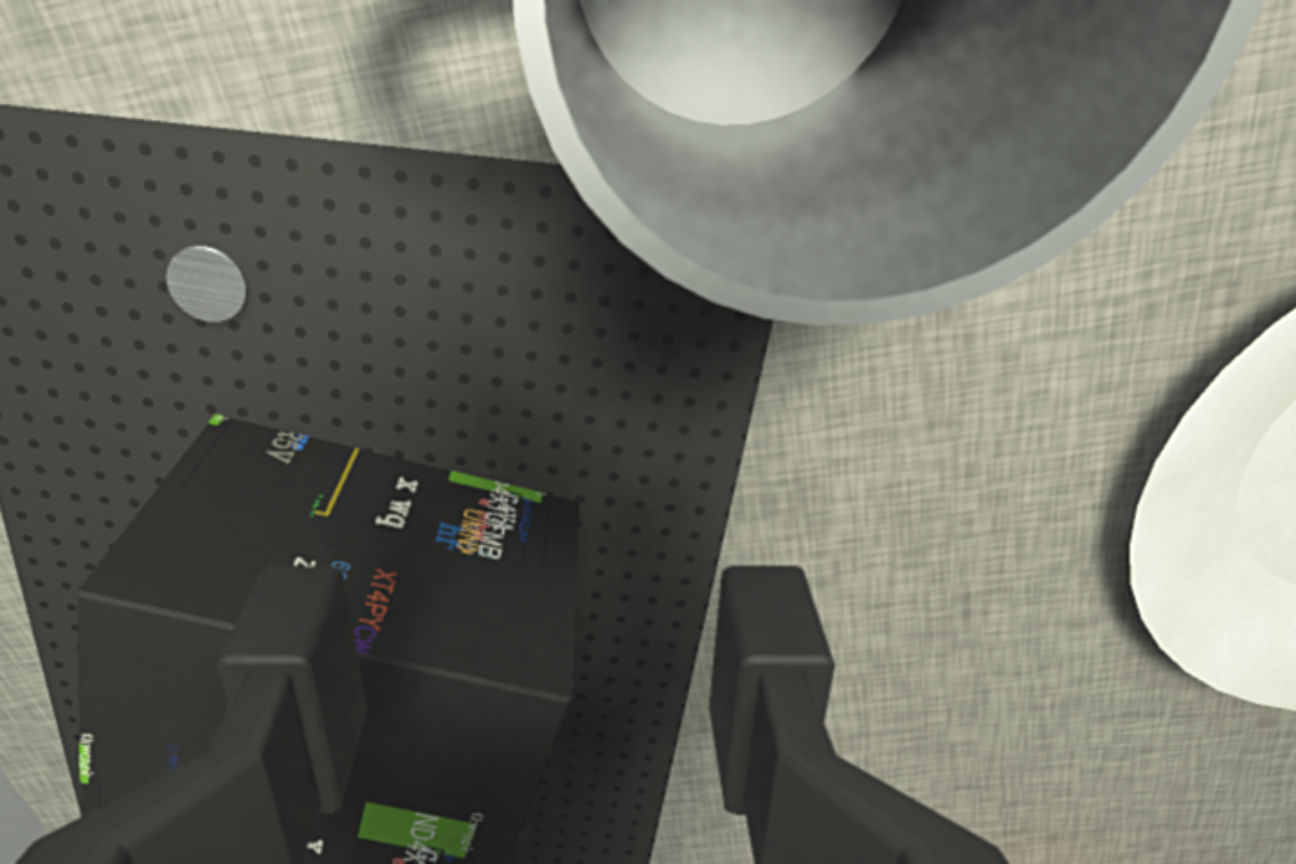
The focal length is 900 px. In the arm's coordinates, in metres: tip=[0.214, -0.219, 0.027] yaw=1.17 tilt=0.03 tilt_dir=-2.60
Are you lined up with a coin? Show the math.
Coin: pixel (207, 283)
Spot straight below the gripper: (565, 315)
Gap right in the picture ~ -0.085 m
Gap up in the picture ~ 0.008 m
Picture right, in the arm's axes = (cos(yaw), sin(yaw)) = (cos(1.17), sin(1.17)) = (0.390, 0.921)
Picture up, in the arm's axes = (-sin(yaw), cos(yaw)) = (-0.921, 0.390)
Move = gap right * picture right + gap up * picture up = -0.085 * (0.390, 0.921) + 0.008 * (-0.921, 0.390) = (-0.041, -0.075) m
Target = tip + move = (0.214, -0.219) + (-0.041, -0.075) = (0.173, -0.294) m
Length of the move = sqrt((-0.041)**2 + (-0.075)**2) = 0.085 m
Lined up (within 0.02 m)? 0.085 >= 0.02, so no
